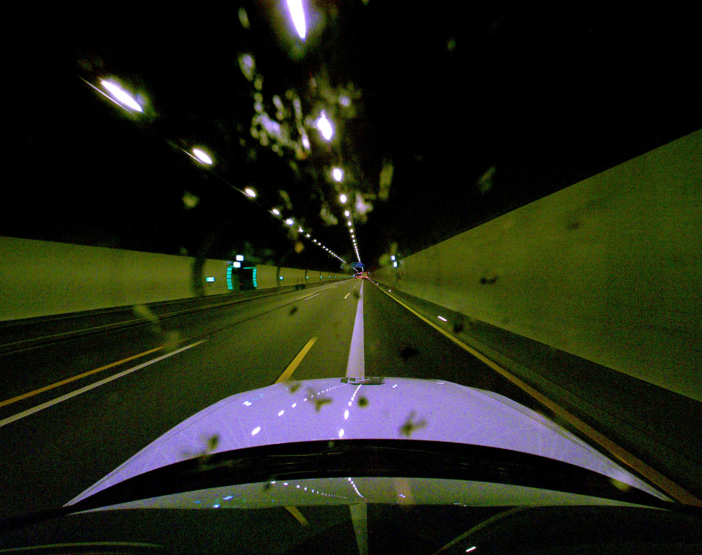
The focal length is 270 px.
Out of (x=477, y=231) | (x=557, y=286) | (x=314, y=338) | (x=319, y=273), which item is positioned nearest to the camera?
(x=557, y=286)

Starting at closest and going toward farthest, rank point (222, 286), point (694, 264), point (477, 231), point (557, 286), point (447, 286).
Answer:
point (694, 264) < point (557, 286) < point (477, 231) < point (447, 286) < point (222, 286)

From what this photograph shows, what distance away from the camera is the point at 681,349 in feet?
10.2

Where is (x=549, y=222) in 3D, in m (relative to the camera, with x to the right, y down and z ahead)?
(4.09, -1.12, 5.45)

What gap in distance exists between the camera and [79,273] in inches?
501

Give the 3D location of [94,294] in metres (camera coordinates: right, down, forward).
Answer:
(-12.25, 0.80, 13.36)

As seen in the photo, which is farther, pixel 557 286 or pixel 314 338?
pixel 314 338

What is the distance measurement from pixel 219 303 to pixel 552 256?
1411cm

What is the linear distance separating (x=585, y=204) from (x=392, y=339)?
4.53 meters

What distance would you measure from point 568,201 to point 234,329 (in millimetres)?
8625

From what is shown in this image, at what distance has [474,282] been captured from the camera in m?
9.27

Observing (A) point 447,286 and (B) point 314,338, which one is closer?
(B) point 314,338

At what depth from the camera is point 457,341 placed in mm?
6225

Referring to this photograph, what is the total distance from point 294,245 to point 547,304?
37.9 metres

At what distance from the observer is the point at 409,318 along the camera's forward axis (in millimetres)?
9498

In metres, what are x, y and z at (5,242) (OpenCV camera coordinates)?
(-12.32, -1.23, 10.04)

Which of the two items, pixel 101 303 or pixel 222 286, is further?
pixel 222 286

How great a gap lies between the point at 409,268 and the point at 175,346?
61.4 feet

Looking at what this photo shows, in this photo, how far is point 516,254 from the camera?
6780 mm

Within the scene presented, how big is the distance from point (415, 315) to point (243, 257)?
902 inches

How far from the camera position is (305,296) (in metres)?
20.7

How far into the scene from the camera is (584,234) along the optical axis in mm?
4611

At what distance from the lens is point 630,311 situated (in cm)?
378
